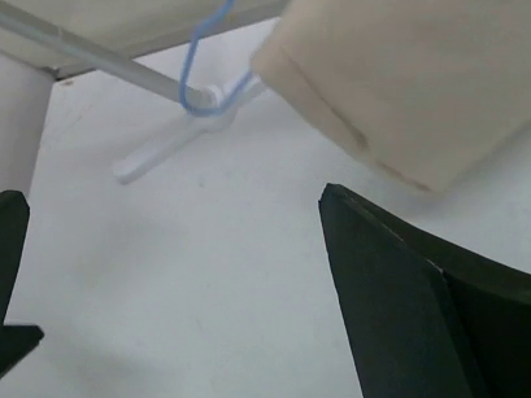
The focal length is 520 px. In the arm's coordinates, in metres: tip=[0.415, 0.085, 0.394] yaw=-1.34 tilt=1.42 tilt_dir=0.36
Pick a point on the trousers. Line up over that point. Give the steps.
Trousers: at (448, 13)
Spot straight below the gripper: (498, 324)
Offset right in the picture: about 0.060 m, ignoring height (the point only appears left of the landing spot because of the viewpoint)
Offset up in the picture: about 0.147 m
Picture right, in the arm's axes = (cos(yaw), sin(yaw)) = (cos(-1.34), sin(-1.34)) = (0.229, -0.973)
Picture up, in the arm's axes = (-sin(yaw), cos(yaw)) = (0.973, 0.229)
Move = offset right * picture right + offset up * picture up = 0.060 * (0.229, -0.973) + 0.147 * (0.973, 0.229) = (0.157, -0.025) m
New position = tip + move = (0.415, 0.085) + (0.157, -0.025) = (0.572, 0.060) m
Length of the move = sqrt(0.157^2 + (-0.025)^2) = 0.159 m
Lined up before the move (within 0.02 m)? 0.159 >= 0.02, so no
